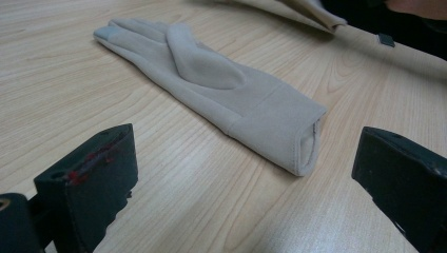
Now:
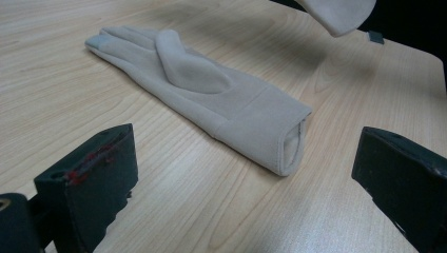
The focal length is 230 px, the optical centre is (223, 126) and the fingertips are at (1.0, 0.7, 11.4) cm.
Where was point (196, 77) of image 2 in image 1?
[208, 72]
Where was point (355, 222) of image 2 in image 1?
[375, 227]
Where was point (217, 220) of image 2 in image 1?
[232, 220]
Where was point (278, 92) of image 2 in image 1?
[292, 90]
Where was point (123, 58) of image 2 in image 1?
[133, 50]
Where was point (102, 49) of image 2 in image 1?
[111, 40]
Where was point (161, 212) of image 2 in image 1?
[174, 210]
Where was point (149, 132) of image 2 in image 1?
[159, 126]
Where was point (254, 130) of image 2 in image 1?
[269, 127]
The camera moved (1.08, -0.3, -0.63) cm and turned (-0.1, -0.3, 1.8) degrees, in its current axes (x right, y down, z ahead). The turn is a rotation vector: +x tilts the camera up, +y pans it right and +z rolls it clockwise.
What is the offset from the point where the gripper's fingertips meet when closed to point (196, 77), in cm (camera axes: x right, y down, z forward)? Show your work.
Match in image 1: (208, 72)
Lens distortion: small
With the camera's turn undone = (208, 72) rotated by (0.1, 0.3, -1.8) degrees = (208, 72)
Parallax in x = 208 − 196 = 12 px
Pixels from centre = 208 − 223 = -15 px
Depth = (focal length × move right − pixels from centre × move ahead) / parallax = (230 × 1.08 − (-15) × (-0.63)) / 12 = (248.4 − 9.45) / 12 = 238.95 / 12 = 19.9 cm
Right of the camera = (x − centre x) × depth / focal length = (196 − 223) × 19.9 / 230 = -2.3 cm
Down from the camera = (y − centre y) × depth / focal length = (77 − 126) × 19.9 / 230 = -4.2 cm
From the fingertips = (right, down, depth) − fingertips = (-2.3, -4.2, 19.9) − (1.0, 0.7, 11.4) = (-3.3, -4.9, 8.5) cm
Between the fingers? no
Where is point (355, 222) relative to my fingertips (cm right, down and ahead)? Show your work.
Match in image 1: (375, 227)
Lens distortion: small
With the camera's turn undone = (375, 227) rotated by (0.1, 0.3, -1.8) degrees = (380, 222)
Parallax in x = 380 − 355 = 25 px
Pixels from centre = 380 − 223 = 157 px
Depth = (focal length × move right − pixels from centre × move ahead) / parallax = (230 × 1.08 − 157 × (-0.63)) / 25 = (248.4 − (-98.91)) / 25 = 347.31 / 25 = 13.9 cm
Right of the camera ≈ 8.1 cm
Down from the camera ≈ 5.9 cm
From the fingertips = (right, down, depth) − fingertips = (8.1, 5.9, 13.9) − (1.0, 0.7, 11.4) = (7.1, 5.2, 2.5) cm
Between the fingers? no
